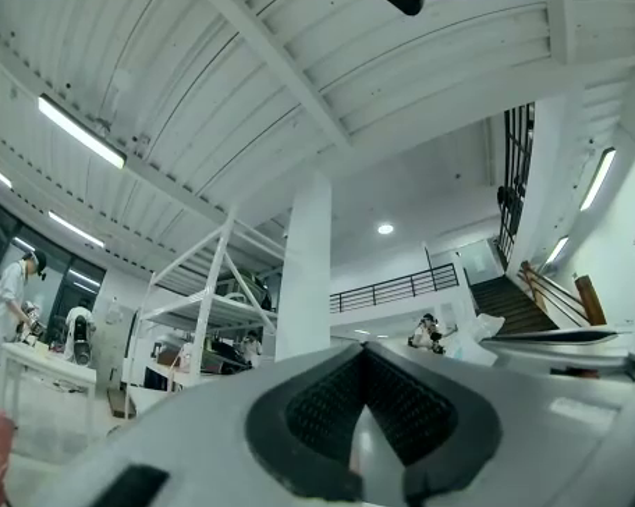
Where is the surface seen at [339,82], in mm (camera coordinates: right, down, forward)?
(118, -1313, 1338)

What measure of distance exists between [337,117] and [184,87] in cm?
135.2

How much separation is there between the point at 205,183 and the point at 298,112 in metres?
1.438

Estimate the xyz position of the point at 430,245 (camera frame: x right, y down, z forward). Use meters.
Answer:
(4.107, -0.258, 6.929)

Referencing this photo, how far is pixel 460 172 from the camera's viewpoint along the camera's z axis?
4738 millimetres

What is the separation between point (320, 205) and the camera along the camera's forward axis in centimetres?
171.0

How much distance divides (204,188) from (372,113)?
2.100 metres

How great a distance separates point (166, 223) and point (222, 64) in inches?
103.92

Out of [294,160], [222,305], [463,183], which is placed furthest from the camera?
[463,183]

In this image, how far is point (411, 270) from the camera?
6.649 meters

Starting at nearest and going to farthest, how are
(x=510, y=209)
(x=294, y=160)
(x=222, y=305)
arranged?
(x=222, y=305) → (x=294, y=160) → (x=510, y=209)

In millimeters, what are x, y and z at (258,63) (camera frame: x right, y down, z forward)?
(-506, -1406, 1250)

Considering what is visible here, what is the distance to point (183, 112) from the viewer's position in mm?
1586

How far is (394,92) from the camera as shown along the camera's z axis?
1.335m

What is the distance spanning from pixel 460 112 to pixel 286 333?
78.33 inches

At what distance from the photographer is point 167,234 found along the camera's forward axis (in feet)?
11.022

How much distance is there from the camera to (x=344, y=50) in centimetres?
112.2

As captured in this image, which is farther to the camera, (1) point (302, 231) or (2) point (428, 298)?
(2) point (428, 298)

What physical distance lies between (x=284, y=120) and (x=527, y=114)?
3000mm

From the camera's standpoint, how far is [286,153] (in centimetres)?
198.2

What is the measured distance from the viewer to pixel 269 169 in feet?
7.116

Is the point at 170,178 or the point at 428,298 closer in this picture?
the point at 170,178

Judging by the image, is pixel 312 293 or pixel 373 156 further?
pixel 373 156
